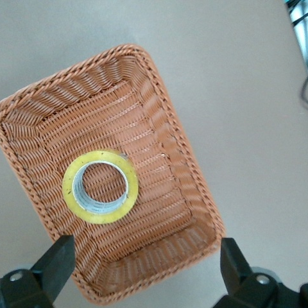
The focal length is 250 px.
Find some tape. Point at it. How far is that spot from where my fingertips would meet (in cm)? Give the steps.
Where the fingertips would meet: at (148, 250), depth: about 16.4 cm
Tape: at (71, 185), depth: about 37.1 cm
Forward = object depth - fingertip depth = 37.1 - 16.4 = 20.7 cm
Right of the fingertips: about -12.8 cm
Down from the fingertips: about -1.9 cm
Distance = sqrt(forward^2 + right^2 + down^2) = sqrt(20.7^2 + (-12.8)^2 + (-1.9)^2) = 24.4 cm
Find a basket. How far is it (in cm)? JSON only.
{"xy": [168, 108], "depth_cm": 36.6}
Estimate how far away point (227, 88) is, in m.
0.427
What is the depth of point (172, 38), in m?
0.408
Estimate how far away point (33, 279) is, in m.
0.104
